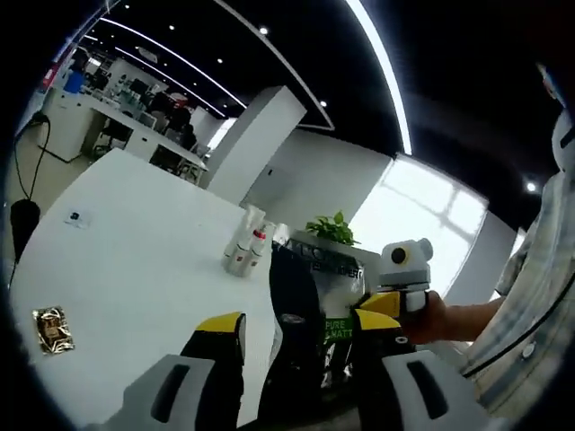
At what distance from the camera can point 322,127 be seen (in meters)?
3.338

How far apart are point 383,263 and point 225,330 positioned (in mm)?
231

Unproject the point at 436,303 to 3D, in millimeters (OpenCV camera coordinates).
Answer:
(190, 104, 190)

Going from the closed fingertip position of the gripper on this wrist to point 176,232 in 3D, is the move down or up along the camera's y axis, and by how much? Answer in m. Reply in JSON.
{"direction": "up", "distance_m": 0.037}

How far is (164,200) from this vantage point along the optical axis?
0.559m

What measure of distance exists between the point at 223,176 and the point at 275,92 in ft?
5.316

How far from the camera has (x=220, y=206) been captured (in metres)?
1.013

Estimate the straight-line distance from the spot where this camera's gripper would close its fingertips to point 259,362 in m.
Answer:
0.235

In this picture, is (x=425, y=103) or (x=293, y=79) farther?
(x=293, y=79)

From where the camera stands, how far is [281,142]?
2976 mm

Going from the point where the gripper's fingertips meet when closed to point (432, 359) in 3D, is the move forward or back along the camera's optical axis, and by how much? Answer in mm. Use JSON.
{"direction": "back", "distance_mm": 82}

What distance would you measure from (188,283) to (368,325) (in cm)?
36.3

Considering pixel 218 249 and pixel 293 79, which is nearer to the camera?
pixel 218 249

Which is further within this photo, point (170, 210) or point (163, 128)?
point (163, 128)

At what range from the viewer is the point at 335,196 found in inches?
115.49

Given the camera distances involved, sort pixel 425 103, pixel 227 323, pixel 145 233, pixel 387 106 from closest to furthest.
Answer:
pixel 227 323
pixel 145 233
pixel 425 103
pixel 387 106

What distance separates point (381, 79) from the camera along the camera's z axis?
167.1 centimetres

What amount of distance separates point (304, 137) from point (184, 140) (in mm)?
2397

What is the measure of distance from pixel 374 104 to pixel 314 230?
87.63 inches

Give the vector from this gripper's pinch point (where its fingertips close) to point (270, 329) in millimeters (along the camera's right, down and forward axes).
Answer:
(-52, 174, 245)

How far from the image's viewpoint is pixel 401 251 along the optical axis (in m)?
0.235

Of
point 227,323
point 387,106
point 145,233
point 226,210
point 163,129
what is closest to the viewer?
point 227,323

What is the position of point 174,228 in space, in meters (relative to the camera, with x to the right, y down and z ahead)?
(-0.348, 0.004, 0.467)

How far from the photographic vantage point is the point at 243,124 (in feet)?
8.663

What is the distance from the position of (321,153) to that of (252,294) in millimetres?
3320

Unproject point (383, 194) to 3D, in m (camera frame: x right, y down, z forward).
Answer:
(1.299, -0.487, 2.592)

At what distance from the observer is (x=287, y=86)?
256.5 cm
